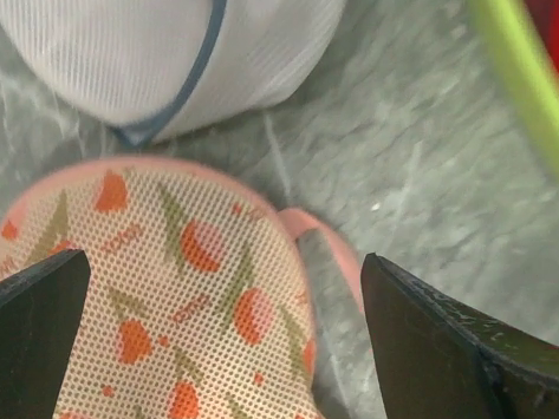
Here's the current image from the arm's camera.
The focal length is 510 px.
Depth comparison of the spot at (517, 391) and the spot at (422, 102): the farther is the spot at (422, 102).
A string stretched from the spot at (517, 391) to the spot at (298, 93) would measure 10 in.
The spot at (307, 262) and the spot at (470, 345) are 9 in apart.
